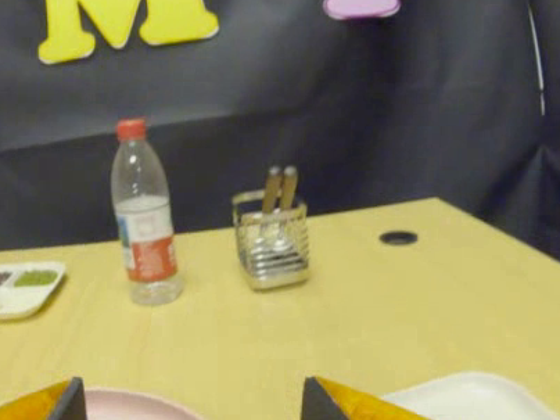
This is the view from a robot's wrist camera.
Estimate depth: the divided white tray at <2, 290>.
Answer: Along the camera's viewing axis, the divided white tray at <2, 290> is 0.513 meters out.
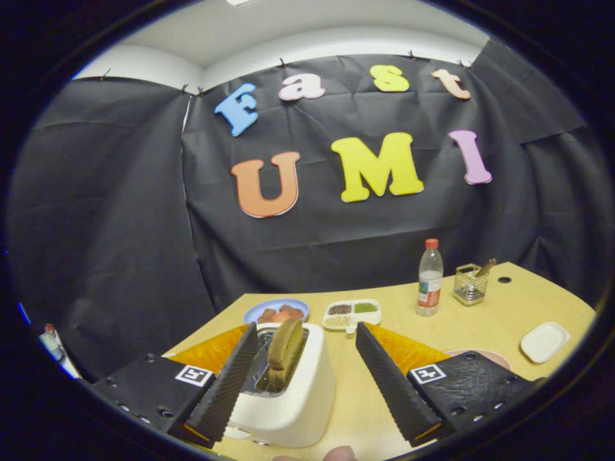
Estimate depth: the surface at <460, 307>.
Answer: Along the camera's viewing axis, the surface at <460, 307> is 0.417 meters out.
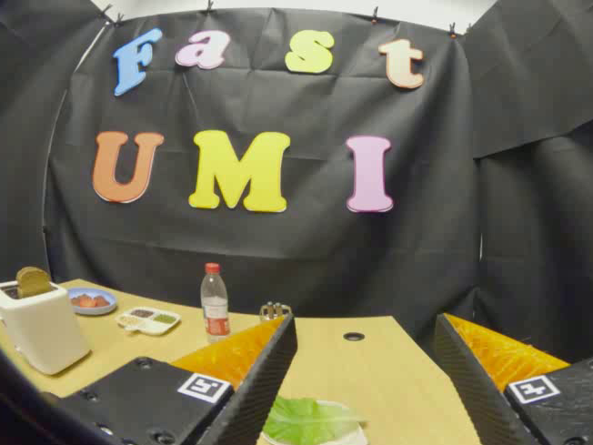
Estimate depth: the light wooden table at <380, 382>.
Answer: Along the camera's viewing axis, the light wooden table at <380, 382> is 0.469 meters out.
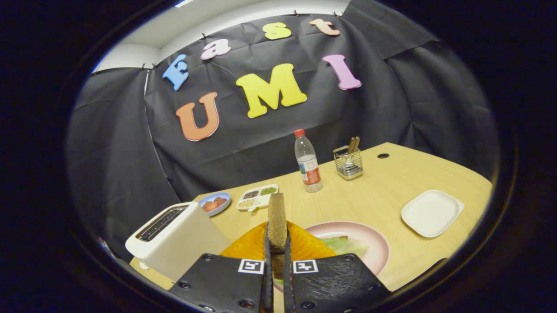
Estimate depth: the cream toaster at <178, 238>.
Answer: Along the camera's viewing axis, the cream toaster at <178, 238> is 0.145 meters out.
